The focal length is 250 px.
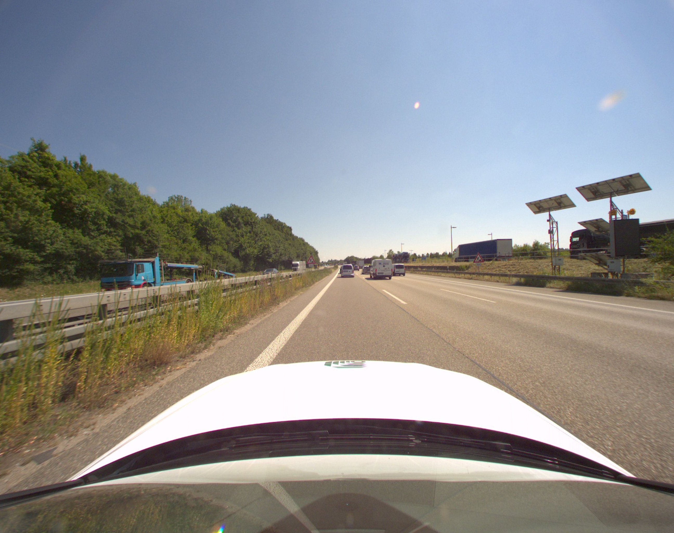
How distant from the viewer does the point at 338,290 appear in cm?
1668

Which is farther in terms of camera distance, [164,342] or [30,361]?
[164,342]

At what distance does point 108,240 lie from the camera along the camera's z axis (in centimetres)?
2878

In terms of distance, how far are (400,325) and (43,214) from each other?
1284 inches

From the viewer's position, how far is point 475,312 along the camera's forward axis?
8.06 meters

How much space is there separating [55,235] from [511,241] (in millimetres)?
57433

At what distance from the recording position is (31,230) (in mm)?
21286

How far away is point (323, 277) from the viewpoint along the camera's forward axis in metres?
33.6

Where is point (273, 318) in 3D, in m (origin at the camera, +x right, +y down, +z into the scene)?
(-2.07, 1.59, 7.66)

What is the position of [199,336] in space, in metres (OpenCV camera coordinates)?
(-3.03, 1.49, 5.34)

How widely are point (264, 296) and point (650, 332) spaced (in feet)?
36.0

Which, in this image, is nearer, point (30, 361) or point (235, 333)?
point (30, 361)

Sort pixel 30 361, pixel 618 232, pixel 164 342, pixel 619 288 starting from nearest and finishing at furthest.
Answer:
pixel 30 361 → pixel 164 342 → pixel 619 288 → pixel 618 232

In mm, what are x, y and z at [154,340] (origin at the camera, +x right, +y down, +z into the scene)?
(-3350, 1330, 4522)

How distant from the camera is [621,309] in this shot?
8371mm

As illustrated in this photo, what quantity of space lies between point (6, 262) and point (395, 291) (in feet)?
102

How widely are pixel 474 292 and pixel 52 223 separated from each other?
35.4 meters

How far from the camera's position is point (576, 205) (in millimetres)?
18496

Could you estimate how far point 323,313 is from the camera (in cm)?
827

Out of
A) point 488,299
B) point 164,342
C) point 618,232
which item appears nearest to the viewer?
point 164,342

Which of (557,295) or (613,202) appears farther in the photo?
(613,202)

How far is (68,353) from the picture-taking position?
9.64ft

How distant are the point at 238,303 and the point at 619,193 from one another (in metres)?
21.5
